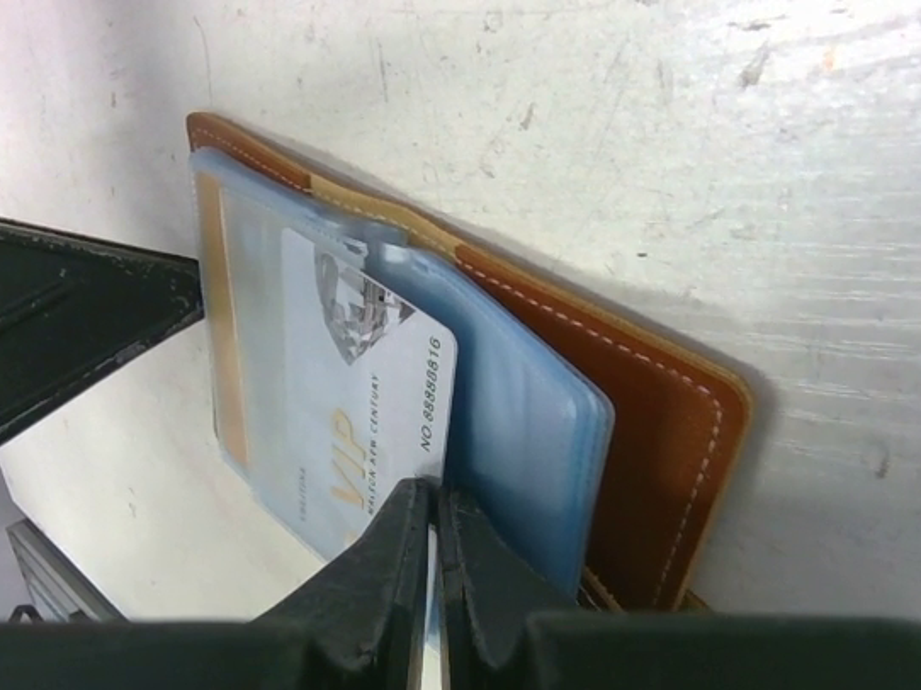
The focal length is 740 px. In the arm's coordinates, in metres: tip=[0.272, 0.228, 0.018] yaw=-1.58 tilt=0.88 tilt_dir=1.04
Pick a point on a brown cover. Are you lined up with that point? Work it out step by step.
Brown cover: at (678, 398)
Where the gripper would land if lowered straight down: (474, 474)
Offset right in the picture ≈ 0.046 m
Offset up in the picture ≈ 0.035 m
Picture right, in the arm's axes = (cos(yaw), sin(yaw)) = (cos(-1.58), sin(-1.58)) = (-0.009, -1.000)
Picture up, in the arm's axes = (-sin(yaw), cos(yaw)) = (1.000, -0.009)
Move = offset right · picture right + offset up · picture up = 0.046 · (-0.009, -1.000) + 0.035 · (1.000, -0.009) = (0.035, -0.046) m
Goal = tip + move = (0.272, 0.228) + (0.035, -0.046) = (0.307, 0.182) m
Distance to move = √(0.035² + (-0.046)²) = 0.058 m
Lined up (within 0.02 m)? 0.058 ≥ 0.02, so no
